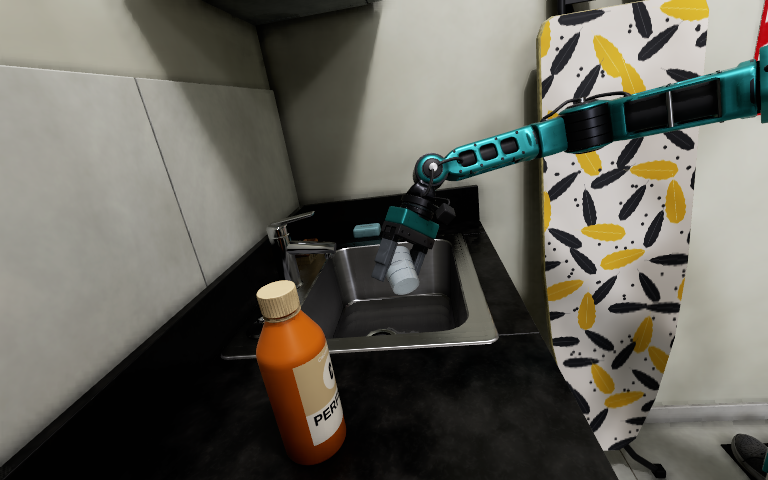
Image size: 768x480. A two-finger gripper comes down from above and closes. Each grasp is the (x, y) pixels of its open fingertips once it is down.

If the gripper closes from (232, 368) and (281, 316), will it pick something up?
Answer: No

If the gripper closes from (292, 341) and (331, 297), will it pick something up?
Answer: No

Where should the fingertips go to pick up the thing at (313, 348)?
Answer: [[253, 330], [313, 310]]

